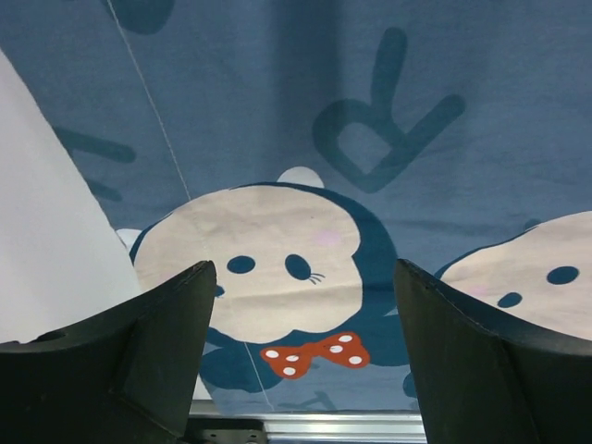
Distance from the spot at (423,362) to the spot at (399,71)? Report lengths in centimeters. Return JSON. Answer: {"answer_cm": 10}
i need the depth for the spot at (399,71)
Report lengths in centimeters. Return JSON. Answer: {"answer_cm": 14}
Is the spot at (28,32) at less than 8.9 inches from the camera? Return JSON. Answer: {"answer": true}
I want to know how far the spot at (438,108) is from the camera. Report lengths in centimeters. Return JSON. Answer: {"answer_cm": 14}
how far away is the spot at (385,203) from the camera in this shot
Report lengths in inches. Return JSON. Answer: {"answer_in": 7}
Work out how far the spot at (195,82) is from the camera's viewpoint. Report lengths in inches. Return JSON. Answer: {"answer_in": 6}
